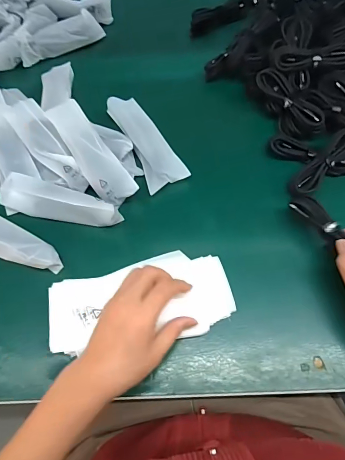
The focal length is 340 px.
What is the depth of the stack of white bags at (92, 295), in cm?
38.7
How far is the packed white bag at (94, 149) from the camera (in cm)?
44.3
